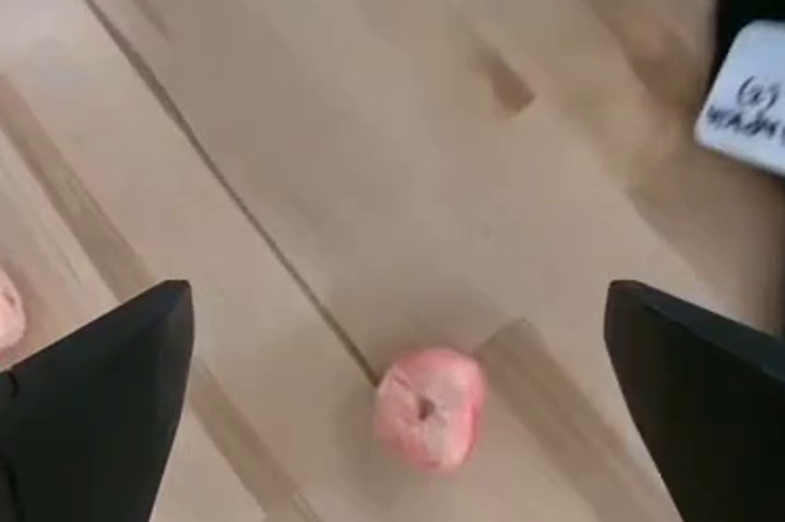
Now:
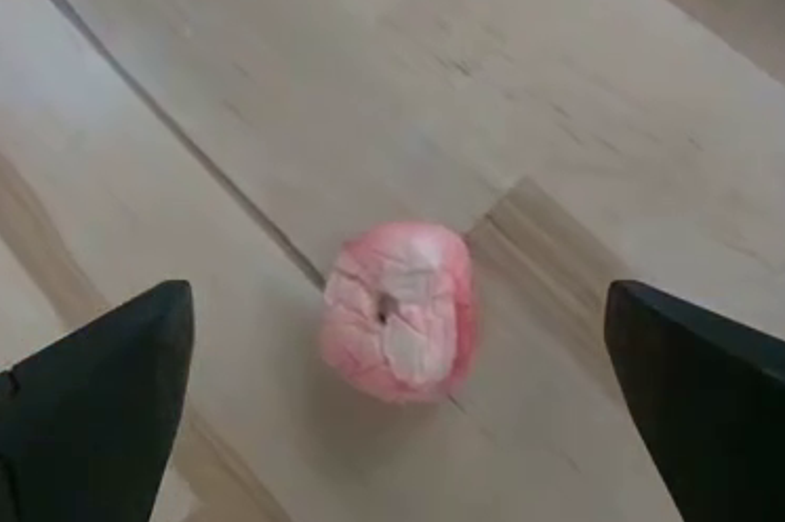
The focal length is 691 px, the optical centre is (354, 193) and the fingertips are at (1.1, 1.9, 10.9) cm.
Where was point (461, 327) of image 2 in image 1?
[475, 428]
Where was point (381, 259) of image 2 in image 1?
[426, 376]
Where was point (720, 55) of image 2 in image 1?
[663, 254]
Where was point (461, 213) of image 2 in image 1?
[475, 335]
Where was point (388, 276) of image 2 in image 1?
[430, 388]
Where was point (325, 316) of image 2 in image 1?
[379, 406]
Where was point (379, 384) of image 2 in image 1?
[417, 459]
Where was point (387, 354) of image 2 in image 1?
[424, 441]
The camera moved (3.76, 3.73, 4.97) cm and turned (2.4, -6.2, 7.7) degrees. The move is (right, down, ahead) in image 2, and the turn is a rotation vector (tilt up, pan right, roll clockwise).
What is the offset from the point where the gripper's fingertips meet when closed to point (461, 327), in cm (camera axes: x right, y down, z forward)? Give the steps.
In image 1: (475, 428)
Lens distortion: small
With the camera's turn undone = (475, 428) rotated by (-2.4, 6.2, -7.7) degrees = (590, 443)
Shift in x = 590 − 461 = 129 px
Pixels from centre = 590 − 354 = 236 px
Depth = (focal length × move right − pixels from centre × move ahead) ÷ shift = (691 × 3.76 − 236 × 4.97) ÷ 129 = (2598.16 − 1172.92) ÷ 129 = 1425.24 ÷ 129 = 11.0 cm
Right of the camera = (x − centre x) × depth ÷ focal length = (461 − 354) × 11.0 ÷ 691 = 1.7 cm
Down from the camera = (y − centre y) × depth ÷ focal length = (327 − 193) × 11.0 ÷ 691 = 2.1 cm
Offset = (right, down, depth) − fingertips = (1.7, 2.1, 11.0) − (1.1, 1.9, 10.9) = (0.6, 0.2, 0.1) cm
Would closing now pinch that exact spot? yes
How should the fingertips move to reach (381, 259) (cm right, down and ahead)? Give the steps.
In image 1: (426, 376)
Lens distortion: small
With the camera's turn undone = (426, 376) rotated by (-2.4, 6.2, -7.7) degrees = (531, 394)
Shift in x = 531 − 381 = 150 px
Pixels from centre = 531 − 354 = 177 px
Depth = (focal length × move right − pixels from centre × move ahead) ÷ shift = (691 × 3.76 − 177 × 4.97) ÷ 150 = (2598.16 − 879.69) ÷ 150 = 1718.47 ÷ 150 = 11.5 cm
Right of the camera = (x − centre x) × depth ÷ focal length = (381 − 354) × 11.5 ÷ 691 = 0.4 cm
Down from the camera = (y − centre y) × depth ÷ focal length = (259 − 193) × 11.5 ÷ 691 = 1.1 cm
Offset = (right, down, depth) − fingertips = (0.4, 1.1, 11.5) − (1.1, 1.9, 10.9) = (-0.7, -0.8, 0.6) cm
Would closing now pinch that exact spot? maybe
